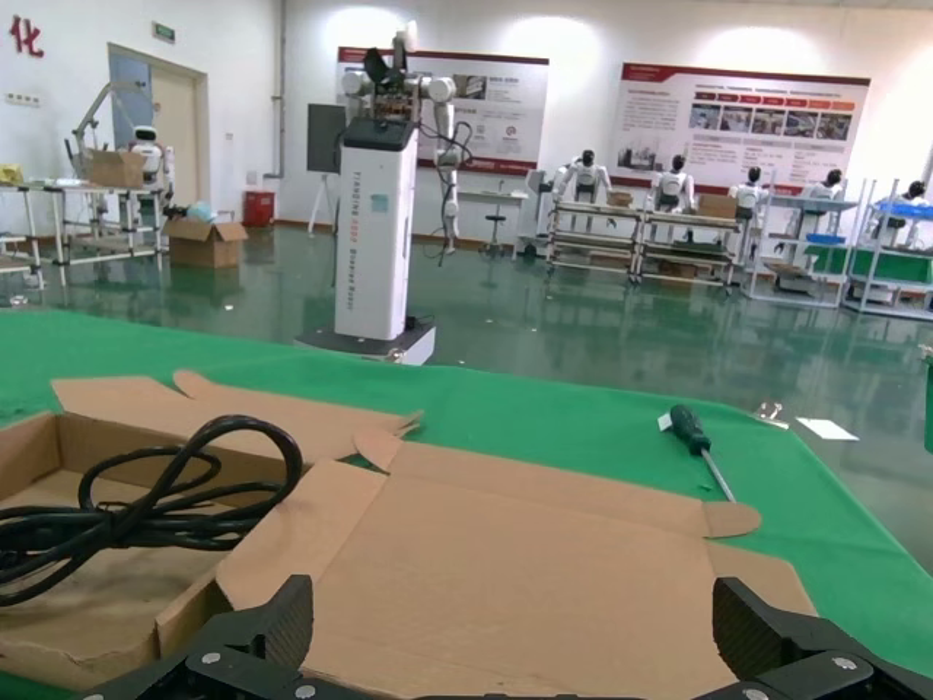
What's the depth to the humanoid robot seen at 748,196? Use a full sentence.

From the look of it, the humanoid robot seen at 748,196 is 5944 mm from the camera.

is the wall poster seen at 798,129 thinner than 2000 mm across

Yes

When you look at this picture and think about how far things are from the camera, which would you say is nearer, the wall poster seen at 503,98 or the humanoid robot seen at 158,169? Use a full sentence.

Looking at the wall poster seen at 503,98 and the humanoid robot seen at 158,169, what sits nearer the lens is the humanoid robot.

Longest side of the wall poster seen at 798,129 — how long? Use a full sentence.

The real-world length of the wall poster seen at 798,129 comes to approximately 2528 mm.

